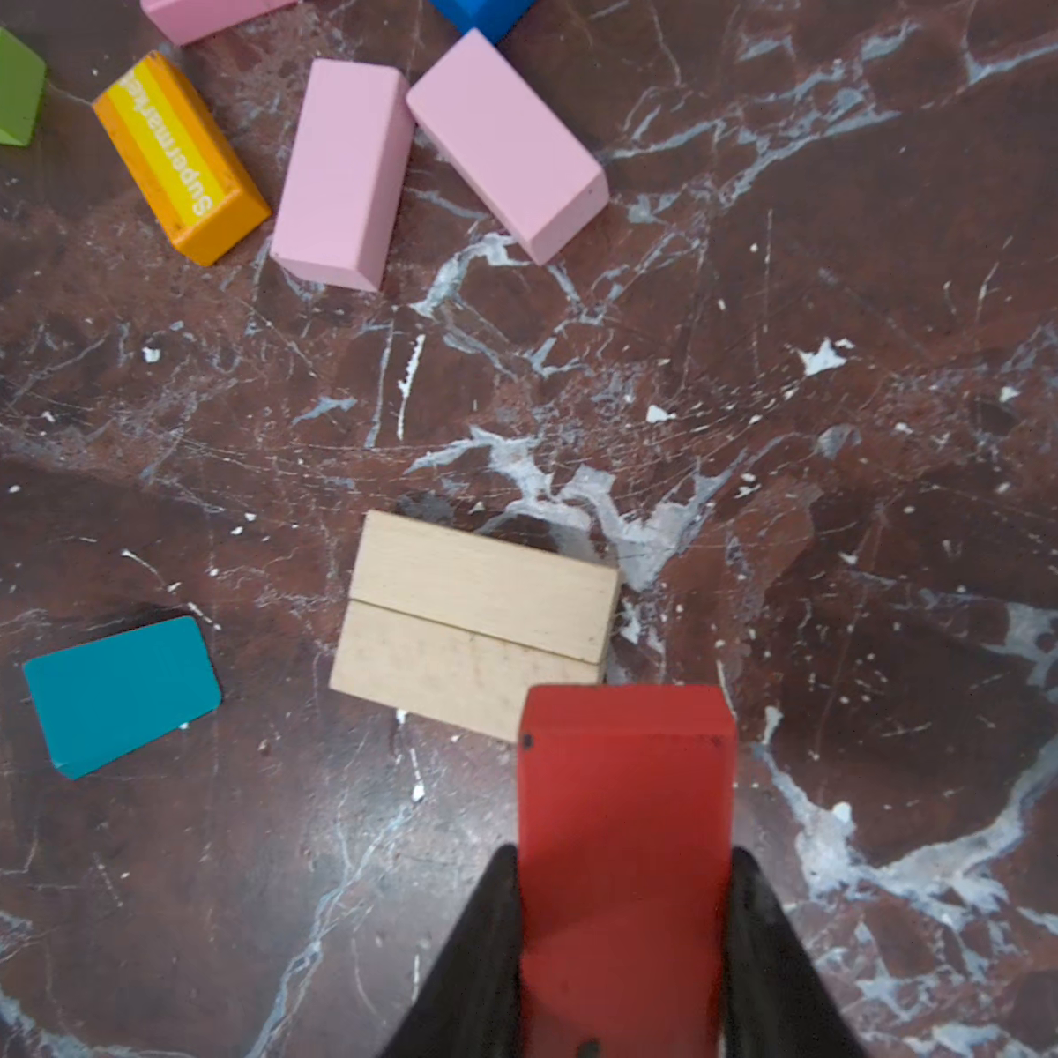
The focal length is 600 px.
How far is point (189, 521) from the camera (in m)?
0.196
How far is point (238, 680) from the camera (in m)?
0.191
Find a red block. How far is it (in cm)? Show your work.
Pixel: (628, 755)
Endpoints: (518, 871), (729, 871)
Apparent span = 729 - 518 = 211 px
Physical span: about 2.9 cm
Distance from the camera = focal length * physical span / apparent span = 600 * 2.9 / 211 = 8.2 cm
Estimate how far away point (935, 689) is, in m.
0.166
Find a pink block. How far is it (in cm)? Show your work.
Pixel: (522, 160)
Endpoints: (434, 65), (581, 228)
Apparent span = sqrt((581 - 434)^2 + (228 - 65)^2) = 219 px
Physical span: about 6.3 cm
Distance from the camera = focal length * physical span / apparent span = 600 * 6.3 / 219 = 17.3 cm
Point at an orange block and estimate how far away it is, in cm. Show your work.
Pixel: (187, 170)
Endpoints: (138, 185), (221, 134)
Apparent span = sqrt((221 - 138)^2 + (185 - 134)^2) = 97 px
Physical span: about 3.1 cm
Distance from the camera = focal length * physical span / apparent span = 600 * 3.1 / 97 = 19.2 cm
